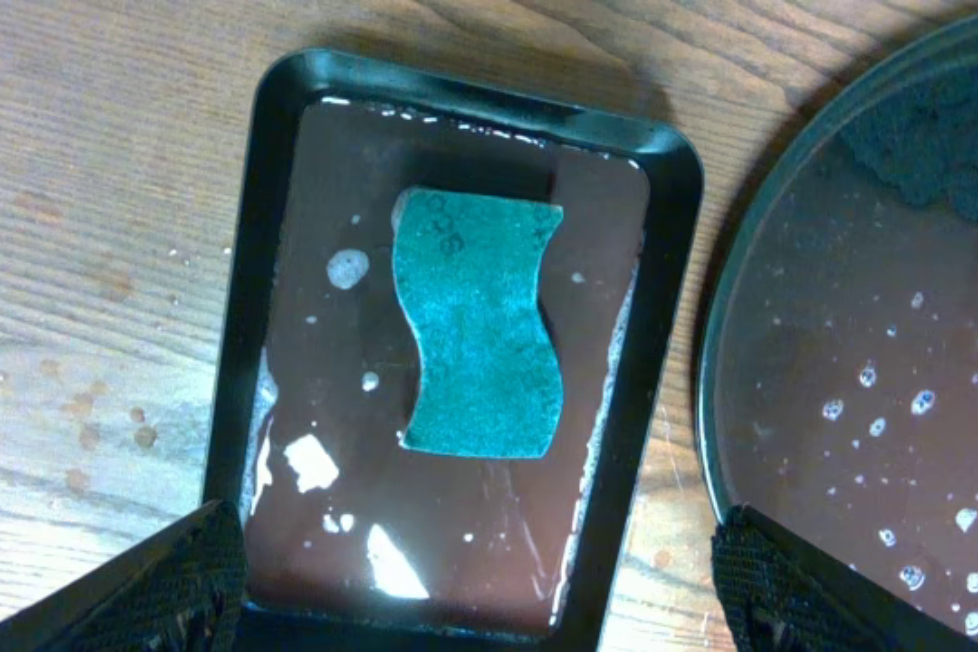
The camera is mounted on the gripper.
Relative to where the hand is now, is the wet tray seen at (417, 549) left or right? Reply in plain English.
Should be left.
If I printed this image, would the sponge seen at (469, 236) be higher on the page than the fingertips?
Yes.
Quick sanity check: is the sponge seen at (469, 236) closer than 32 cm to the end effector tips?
Yes
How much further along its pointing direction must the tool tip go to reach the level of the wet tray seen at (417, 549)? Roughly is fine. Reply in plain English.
Roughly 15 cm.
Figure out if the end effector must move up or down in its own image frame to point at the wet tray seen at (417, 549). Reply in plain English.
Down from the camera's view.
